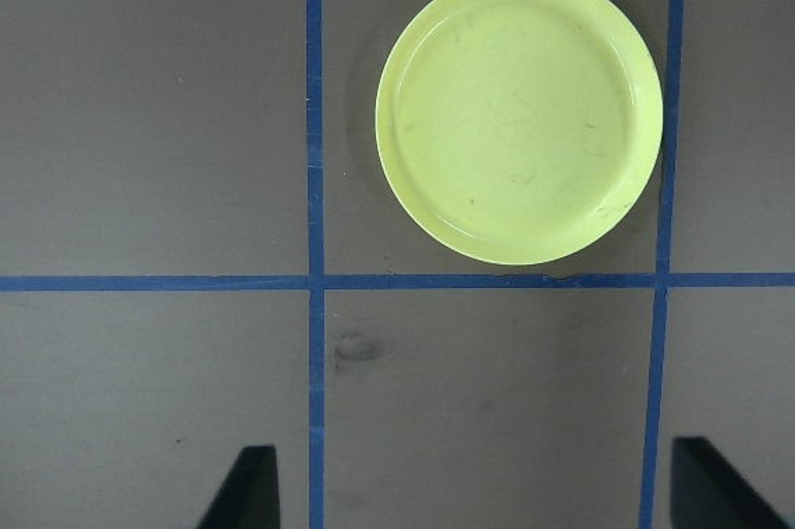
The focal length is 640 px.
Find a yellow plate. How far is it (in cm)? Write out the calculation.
Pixel: (518, 117)
Endpoints: (376, 116), (662, 116)
Size in the image = 662 - 376 = 286 px
Actual size ≈ 18.7 cm
Depth = focal length · actual size / size in the image = 640 · 18.7 / 286 = 41.8 cm
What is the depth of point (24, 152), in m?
0.41
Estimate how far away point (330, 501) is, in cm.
45.3
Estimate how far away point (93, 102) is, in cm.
40.6
